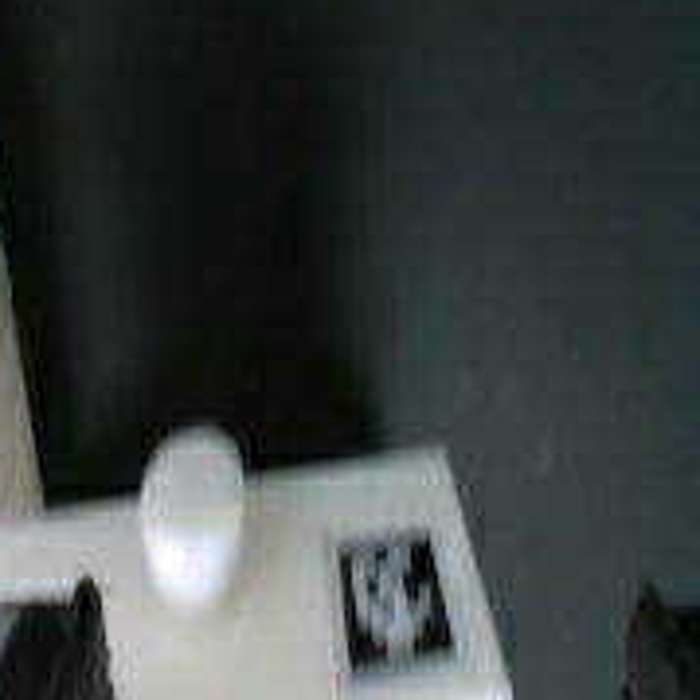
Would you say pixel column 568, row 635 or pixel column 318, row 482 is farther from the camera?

pixel column 568, row 635

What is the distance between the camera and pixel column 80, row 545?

5.3 in

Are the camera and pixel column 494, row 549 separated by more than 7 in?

yep

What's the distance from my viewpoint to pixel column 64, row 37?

6.3 in

